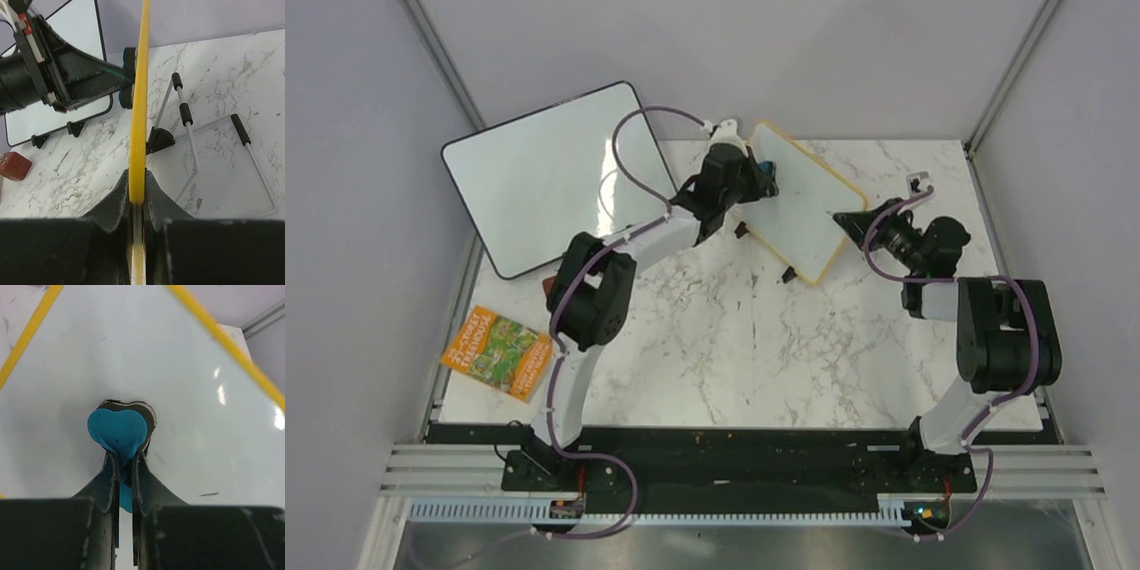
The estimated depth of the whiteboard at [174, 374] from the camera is 14.2 centimeters.
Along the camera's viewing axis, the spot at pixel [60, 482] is 18.1 centimeters out.
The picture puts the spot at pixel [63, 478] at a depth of 18.0 centimeters.
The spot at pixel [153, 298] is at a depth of 13.1 centimeters.
